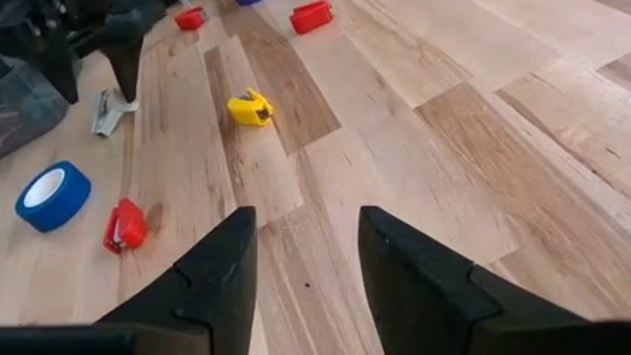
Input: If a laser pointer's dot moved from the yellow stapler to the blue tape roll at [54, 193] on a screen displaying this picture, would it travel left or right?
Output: left
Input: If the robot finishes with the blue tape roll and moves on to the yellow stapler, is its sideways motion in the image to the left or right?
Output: right
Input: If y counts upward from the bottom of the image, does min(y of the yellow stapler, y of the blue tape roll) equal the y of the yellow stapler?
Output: no
